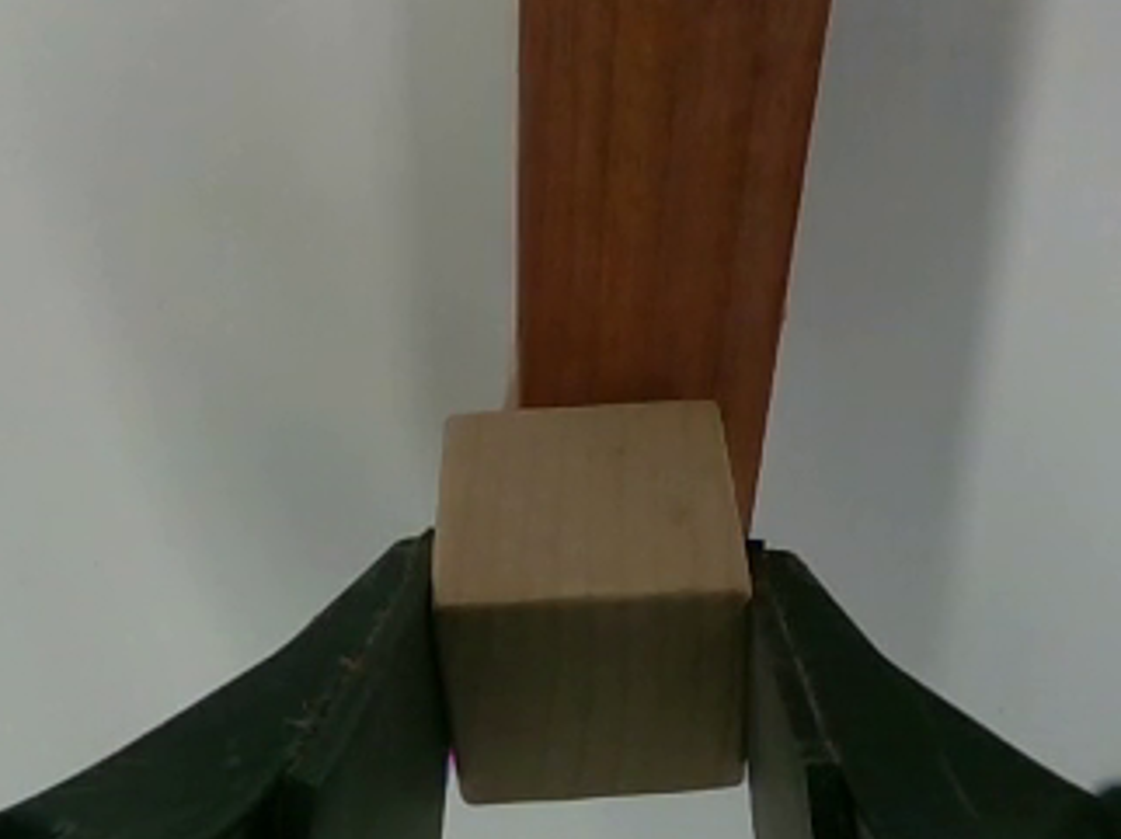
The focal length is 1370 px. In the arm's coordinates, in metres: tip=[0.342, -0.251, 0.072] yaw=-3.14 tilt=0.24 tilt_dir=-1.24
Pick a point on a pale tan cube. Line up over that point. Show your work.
Pale tan cube: pixel (593, 579)
Where the gripper would land: (602, 578)
Offset right in the image: about 0.001 m
Offset up in the image: about 0.013 m
Image right, in the arm's axes = (cos(yaw), sin(yaw)) = (cos(-3.14), sin(-3.14)) = (-1.000, -0.002)
Image up, in the arm's axes = (-sin(yaw), cos(yaw)) = (0.002, -1.000)
Move = offset right * image right + offset up * image up = 0.001 * (-1.000, -0.002) + 0.013 * (0.002, -1.000) = (-0.001, -0.013) m
Goal = tip + move = (0.342, -0.251) + (-0.001, -0.013) = (0.341, -0.264) m
Distance to move = sqrt((-0.001)^2 + (-0.013)^2) = 0.013 m
Already lined up (within 0.02 m)? 0.013 < 0.02, so yes
